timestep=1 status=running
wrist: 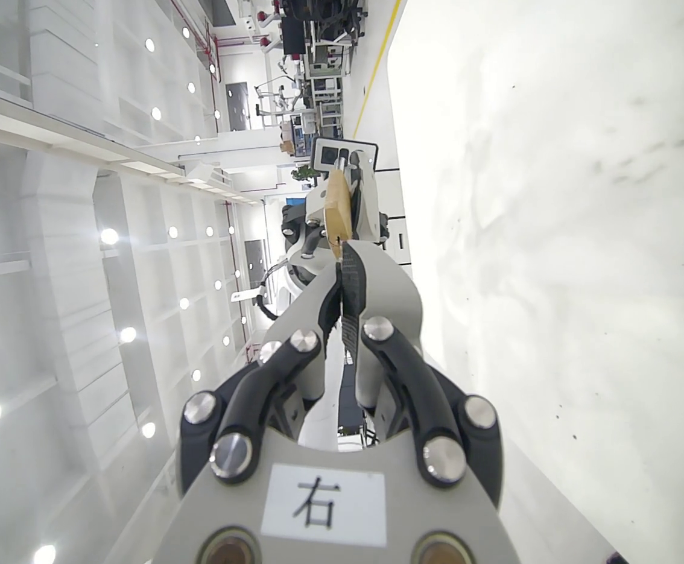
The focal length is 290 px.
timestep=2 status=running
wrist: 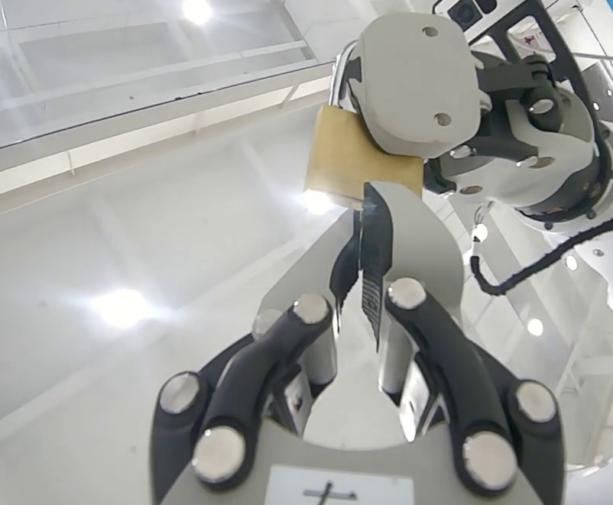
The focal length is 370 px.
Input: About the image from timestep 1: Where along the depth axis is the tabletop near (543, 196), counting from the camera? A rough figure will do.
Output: ~220 mm
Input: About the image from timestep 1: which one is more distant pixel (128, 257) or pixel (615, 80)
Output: pixel (128, 257)
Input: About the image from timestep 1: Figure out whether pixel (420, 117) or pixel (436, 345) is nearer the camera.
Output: pixel (420, 117)
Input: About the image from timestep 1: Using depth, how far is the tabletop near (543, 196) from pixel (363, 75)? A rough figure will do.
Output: ~4405 mm
